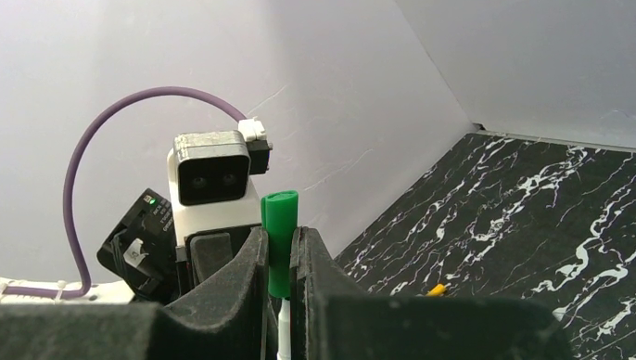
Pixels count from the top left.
The spot at pixel (633,310) has a depth from the camera of 39.6 centimetres.
Seen from the camera, the spot at pixel (255,40) lies at a depth of 72.4 centimetres.
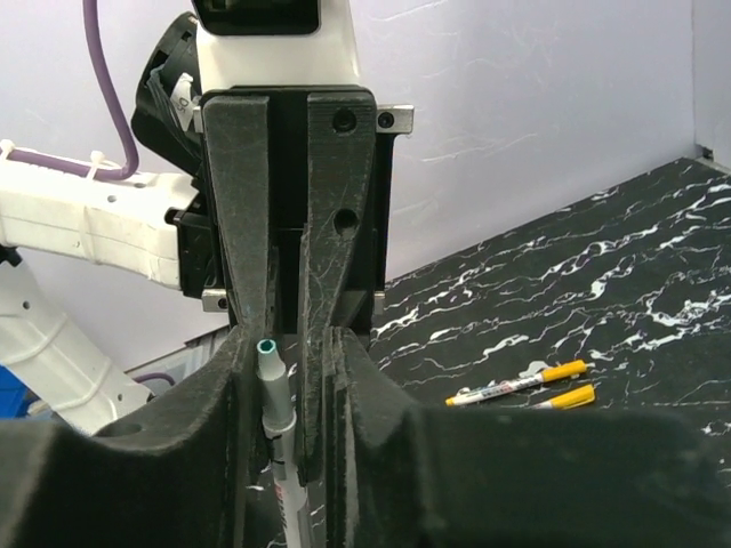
The spot at pixel (337,150) has a depth from the camera of 16.3 centimetres.
Seen from the camera, the spot at pixel (709,384) lies at a depth of 45.8 centimetres.
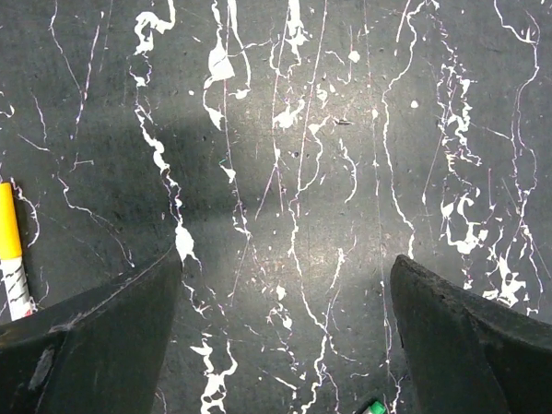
The spot at pixel (105,187) has a depth from the camera of 23.1 centimetres.
Seen from the camera, the spot at pixel (140,45) lies at a depth of 22.1 centimetres.
